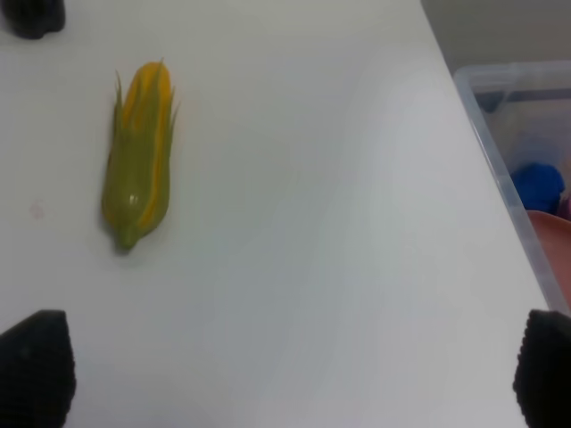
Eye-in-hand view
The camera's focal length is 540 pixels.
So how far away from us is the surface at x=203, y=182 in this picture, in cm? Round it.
47 cm.
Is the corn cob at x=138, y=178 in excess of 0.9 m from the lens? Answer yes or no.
No.
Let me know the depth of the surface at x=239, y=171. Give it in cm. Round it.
47 cm.
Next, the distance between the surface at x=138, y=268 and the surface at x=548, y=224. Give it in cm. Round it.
44 cm.
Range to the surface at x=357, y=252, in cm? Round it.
43 cm.
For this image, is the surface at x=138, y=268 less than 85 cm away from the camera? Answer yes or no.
Yes.
